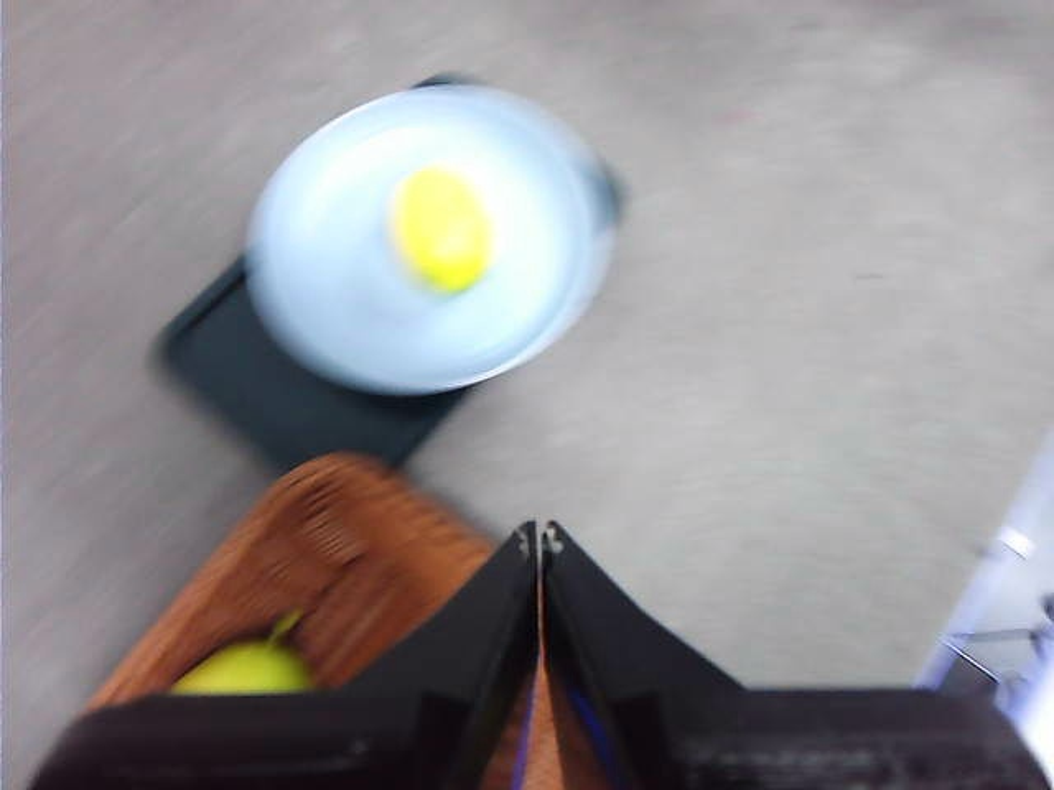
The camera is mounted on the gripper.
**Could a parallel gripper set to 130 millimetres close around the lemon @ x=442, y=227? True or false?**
true

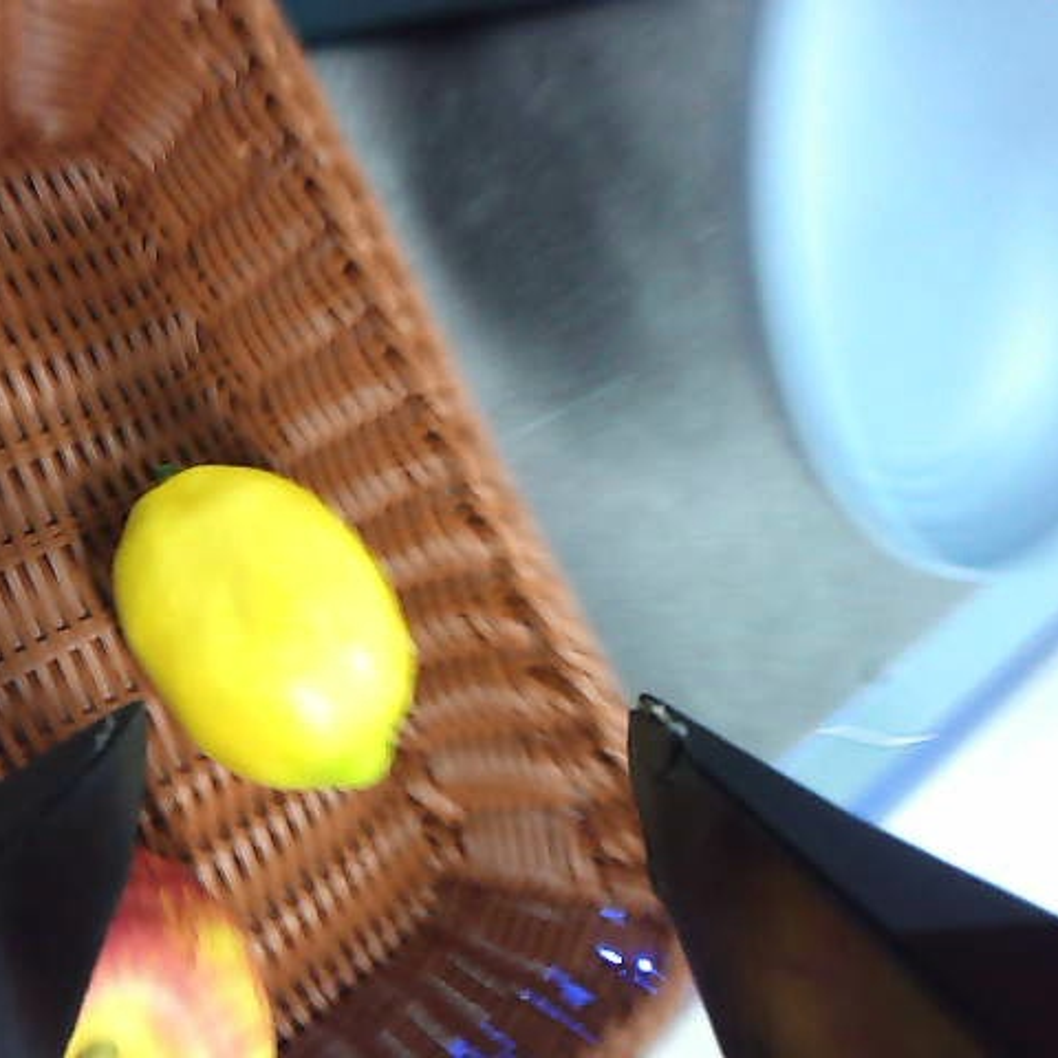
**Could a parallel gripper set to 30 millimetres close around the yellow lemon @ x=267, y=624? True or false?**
false

